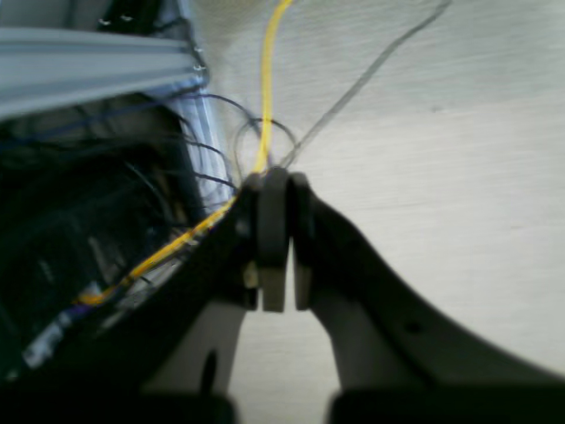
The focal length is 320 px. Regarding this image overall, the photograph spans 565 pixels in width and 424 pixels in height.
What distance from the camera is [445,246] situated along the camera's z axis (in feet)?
1.10

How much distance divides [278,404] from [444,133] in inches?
15.60

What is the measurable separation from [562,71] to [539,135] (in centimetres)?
5.3

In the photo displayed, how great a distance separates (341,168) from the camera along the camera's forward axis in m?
0.31

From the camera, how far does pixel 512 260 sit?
13.28 inches

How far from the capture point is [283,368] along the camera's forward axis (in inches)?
16.20

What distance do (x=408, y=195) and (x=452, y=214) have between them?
0.162 feet

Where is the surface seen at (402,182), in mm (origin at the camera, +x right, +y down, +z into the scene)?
(117, -29, 315)

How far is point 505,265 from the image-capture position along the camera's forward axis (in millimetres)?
340

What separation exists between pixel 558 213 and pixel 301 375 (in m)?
0.34

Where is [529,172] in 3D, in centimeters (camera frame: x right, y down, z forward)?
(23.3, -3.7, 30.2)

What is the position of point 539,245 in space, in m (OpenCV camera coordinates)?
(0.264, 0.034, 0.329)

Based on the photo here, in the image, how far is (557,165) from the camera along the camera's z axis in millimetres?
298

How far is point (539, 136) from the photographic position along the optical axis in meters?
0.29

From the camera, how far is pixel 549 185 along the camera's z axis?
1.001ft

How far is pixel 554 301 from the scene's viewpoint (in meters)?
0.35
